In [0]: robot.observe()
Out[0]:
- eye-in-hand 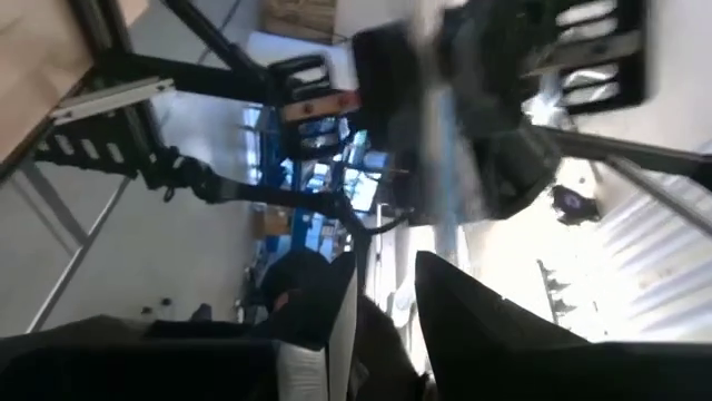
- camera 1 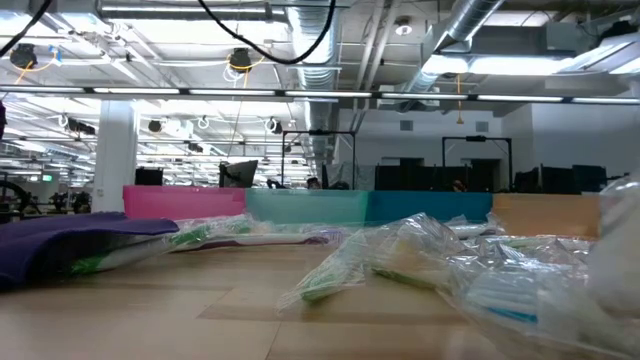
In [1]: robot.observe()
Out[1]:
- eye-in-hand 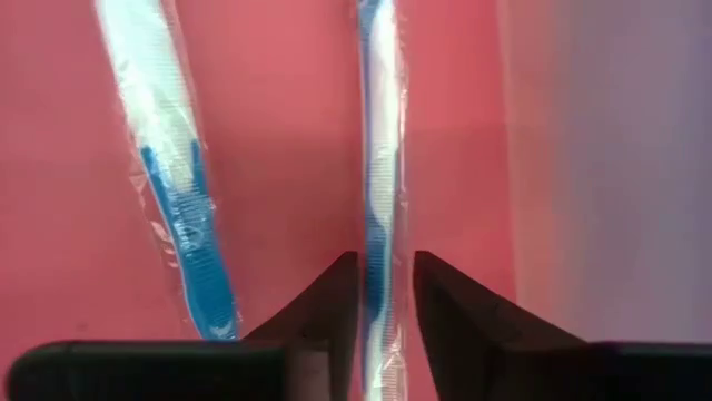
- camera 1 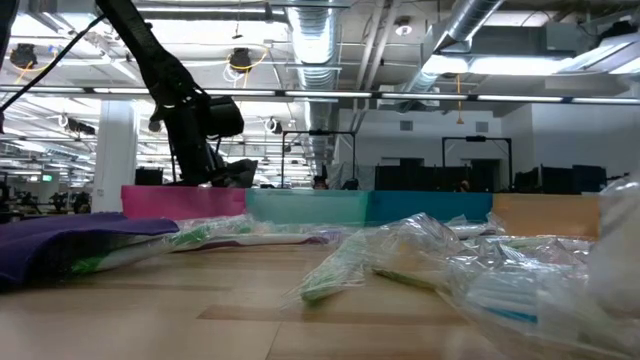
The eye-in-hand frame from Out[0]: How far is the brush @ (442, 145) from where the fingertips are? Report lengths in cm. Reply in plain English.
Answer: The gap between the jaw tips and the brush @ (442, 145) is about 4.7 centimeters.
